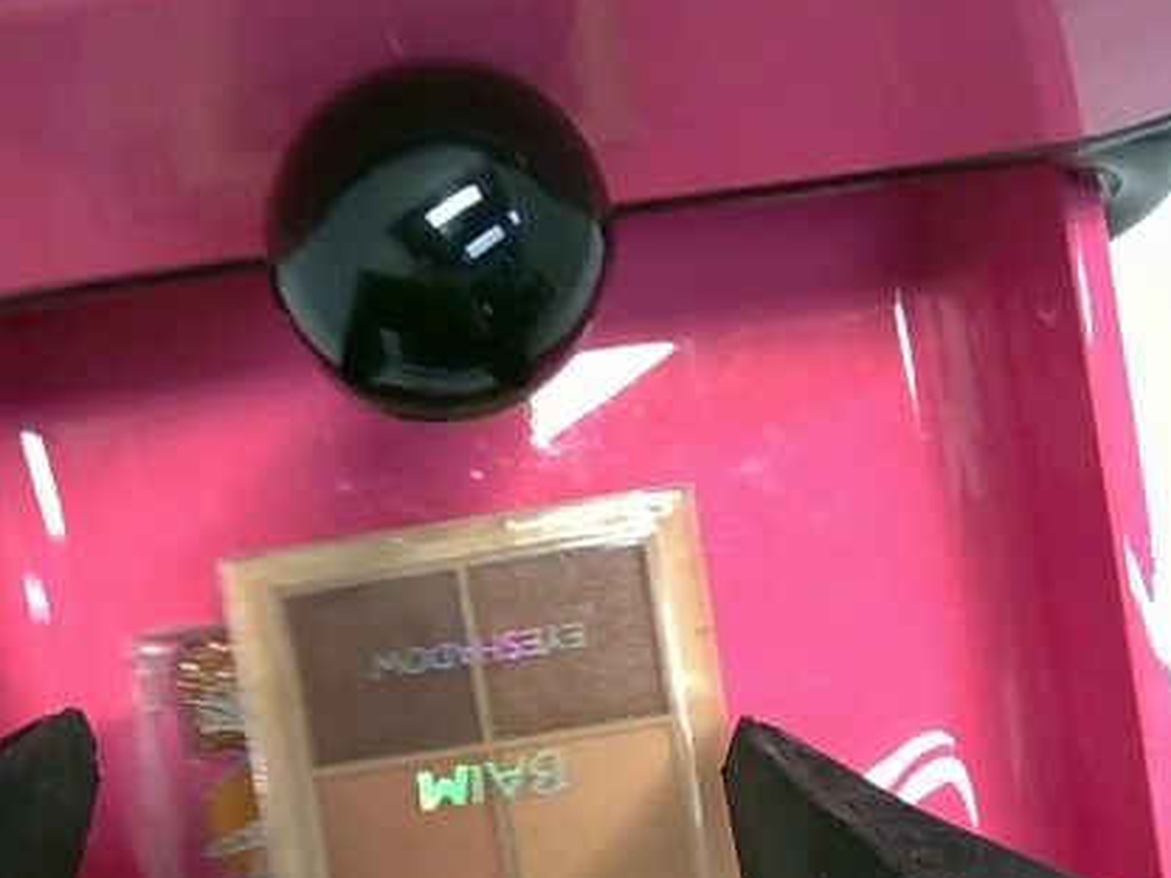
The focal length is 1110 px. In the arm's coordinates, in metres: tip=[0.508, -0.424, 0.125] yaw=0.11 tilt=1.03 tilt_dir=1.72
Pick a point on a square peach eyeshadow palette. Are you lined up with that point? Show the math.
Square peach eyeshadow palette: at (482, 699)
Going straight down, the gripper lands at: (418, 744)
Gap right in the image ≈ 0.010 m
Gap up in the image ≈ 0.006 m
Image right, in the arm's axes = (cos(yaw), sin(yaw)) = (cos(0.11), sin(0.11)) = (0.994, 0.110)
Image up, in the arm's axes = (-sin(yaw), cos(yaw)) = (-0.110, 0.994)
Move = gap right · image right + gap up · image up = 0.010 · (0.994, 0.110) + 0.006 · (-0.110, 0.994) = (0.009, 0.007) m
Target = tip + move = (0.508, -0.424) + (0.009, 0.007) = (0.517, -0.417) m
Length of the move = √(0.009² + 0.007²) = 0.011 m
Lined up (within 0.02 m)? 0.011 < 0.02, so yes
